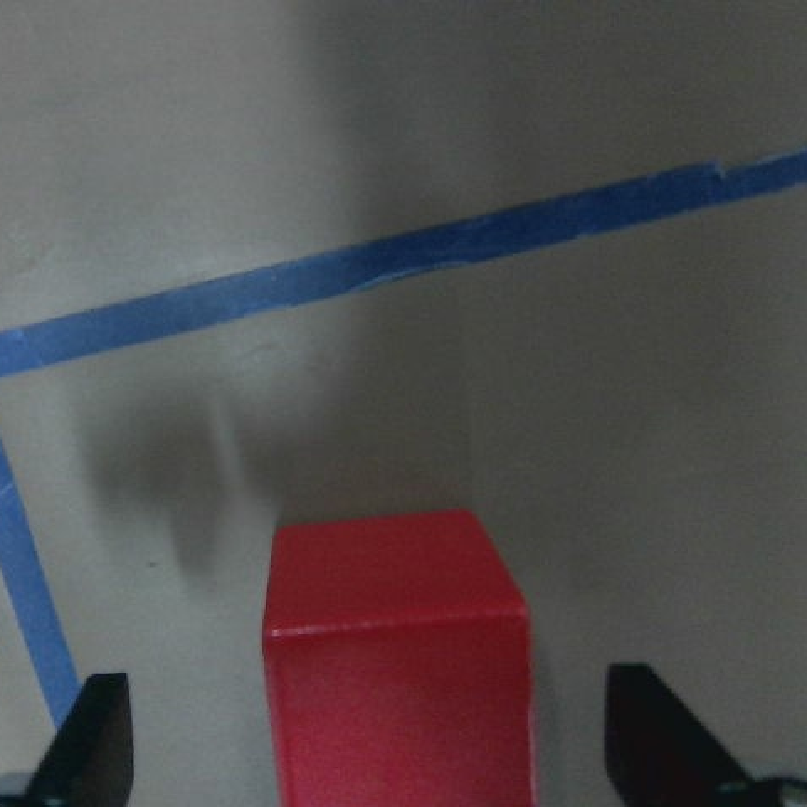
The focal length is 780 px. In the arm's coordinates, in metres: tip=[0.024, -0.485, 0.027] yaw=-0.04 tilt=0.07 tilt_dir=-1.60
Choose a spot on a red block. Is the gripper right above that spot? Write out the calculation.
Red block: pixel (395, 621)
Where the gripper would land: (362, 686)
Error right in the image ≈ 0.005 m
Error up in the image ≈ 0.022 m
Image right, in the arm's axes = (cos(yaw), sin(yaw)) = (cos(-0.04), sin(-0.04)) = (0.999, -0.040)
Image up, in the arm's axes = (-sin(yaw), cos(yaw)) = (0.040, 0.999)
Move = error right × image right + error up × image up = 0.005 × (0.999, -0.040) + 0.022 × (0.040, 0.999) = (0.006, 0.022) m
Target = tip + move = (0.024, -0.485) + (0.006, 0.022) = (0.030, -0.463) m
Distance to move = √(0.006² + 0.022²) = 0.023 m
Lined up (within 0.02 m)? 0.023 ≥ 0.02, so no
